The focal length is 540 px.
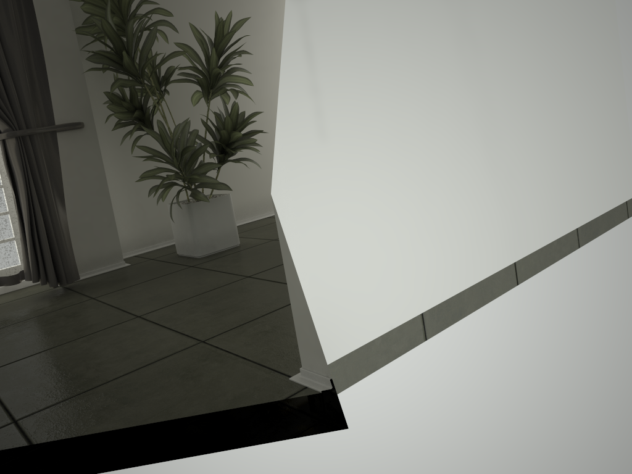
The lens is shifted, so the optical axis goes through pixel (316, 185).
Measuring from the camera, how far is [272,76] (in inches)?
190

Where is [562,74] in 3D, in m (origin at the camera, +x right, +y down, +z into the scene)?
(1.17, -0.53, 2.59)

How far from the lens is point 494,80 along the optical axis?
221 cm

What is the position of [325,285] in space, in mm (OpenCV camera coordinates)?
(28, 294, 1600)

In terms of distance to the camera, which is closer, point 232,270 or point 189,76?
point 232,270

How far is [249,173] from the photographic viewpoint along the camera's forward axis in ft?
15.2

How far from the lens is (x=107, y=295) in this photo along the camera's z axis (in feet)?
9.47

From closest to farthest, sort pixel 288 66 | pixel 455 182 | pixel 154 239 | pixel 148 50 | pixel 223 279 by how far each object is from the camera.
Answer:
pixel 288 66, pixel 455 182, pixel 223 279, pixel 148 50, pixel 154 239

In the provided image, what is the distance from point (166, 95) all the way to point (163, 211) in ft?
2.92

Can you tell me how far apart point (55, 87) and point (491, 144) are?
2652 mm

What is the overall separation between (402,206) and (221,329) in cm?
84

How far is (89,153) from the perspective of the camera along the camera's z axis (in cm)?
351

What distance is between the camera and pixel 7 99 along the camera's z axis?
2.96 metres

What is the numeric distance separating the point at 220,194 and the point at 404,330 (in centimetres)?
220

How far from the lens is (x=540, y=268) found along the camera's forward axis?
240 centimetres

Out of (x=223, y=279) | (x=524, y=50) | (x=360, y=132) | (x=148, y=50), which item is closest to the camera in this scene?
(x=360, y=132)

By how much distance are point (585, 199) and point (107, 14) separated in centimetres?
286

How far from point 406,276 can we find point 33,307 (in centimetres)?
215

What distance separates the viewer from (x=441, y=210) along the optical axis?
1.96m

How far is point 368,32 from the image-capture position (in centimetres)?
175

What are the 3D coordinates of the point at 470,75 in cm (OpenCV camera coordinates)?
(60, -42, 211)

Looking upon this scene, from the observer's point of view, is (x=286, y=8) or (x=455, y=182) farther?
(x=455, y=182)

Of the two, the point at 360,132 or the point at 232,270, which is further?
the point at 232,270
